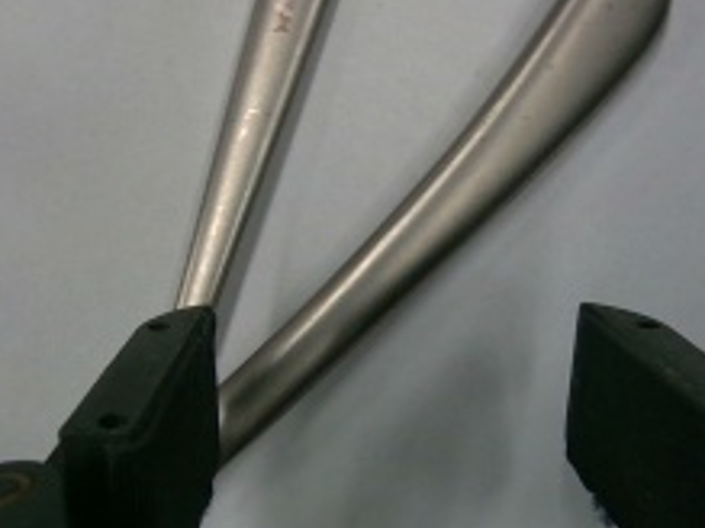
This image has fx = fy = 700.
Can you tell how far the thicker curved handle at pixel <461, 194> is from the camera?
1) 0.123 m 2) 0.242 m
1) 0.123 m
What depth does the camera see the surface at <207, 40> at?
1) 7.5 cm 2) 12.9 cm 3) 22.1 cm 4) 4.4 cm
2) 12.9 cm
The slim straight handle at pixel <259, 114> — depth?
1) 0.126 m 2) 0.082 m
1) 0.126 m
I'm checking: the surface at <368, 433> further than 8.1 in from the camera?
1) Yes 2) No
2) No
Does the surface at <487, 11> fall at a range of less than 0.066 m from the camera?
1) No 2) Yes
1) No
